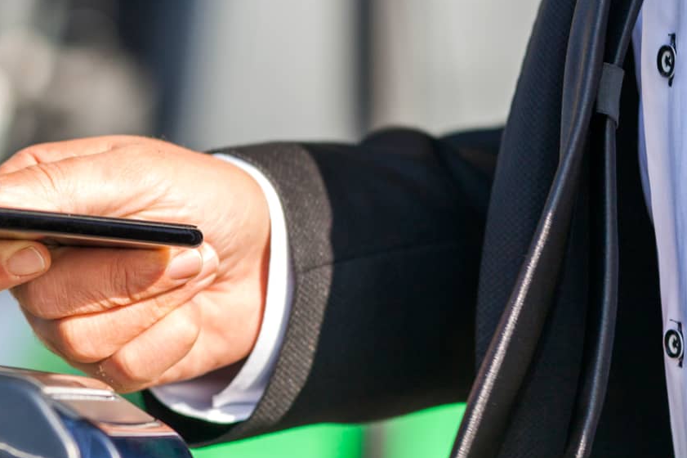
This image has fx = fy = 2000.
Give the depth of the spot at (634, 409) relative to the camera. 71.2 centimetres
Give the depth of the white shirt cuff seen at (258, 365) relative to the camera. 75.6 centimetres
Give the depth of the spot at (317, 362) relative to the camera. 75.1 centimetres
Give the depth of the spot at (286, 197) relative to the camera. 75.0 centimetres
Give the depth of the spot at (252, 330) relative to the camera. 76.1 centimetres
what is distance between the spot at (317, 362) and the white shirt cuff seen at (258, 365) 2.2 centimetres
